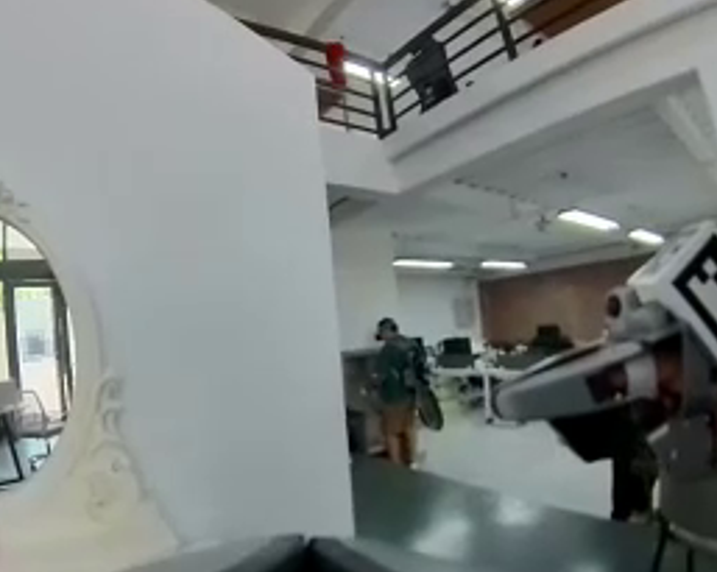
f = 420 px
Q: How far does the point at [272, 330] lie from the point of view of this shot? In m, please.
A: 1.06 m
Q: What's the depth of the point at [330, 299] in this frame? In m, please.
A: 1.21 m
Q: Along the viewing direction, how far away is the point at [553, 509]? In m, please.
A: 2.58 m
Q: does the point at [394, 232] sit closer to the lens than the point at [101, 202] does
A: no
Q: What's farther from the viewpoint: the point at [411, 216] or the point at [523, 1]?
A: the point at [411, 216]
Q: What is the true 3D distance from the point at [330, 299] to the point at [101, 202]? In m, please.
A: 0.66 m
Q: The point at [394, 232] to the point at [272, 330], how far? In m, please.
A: 4.33 m
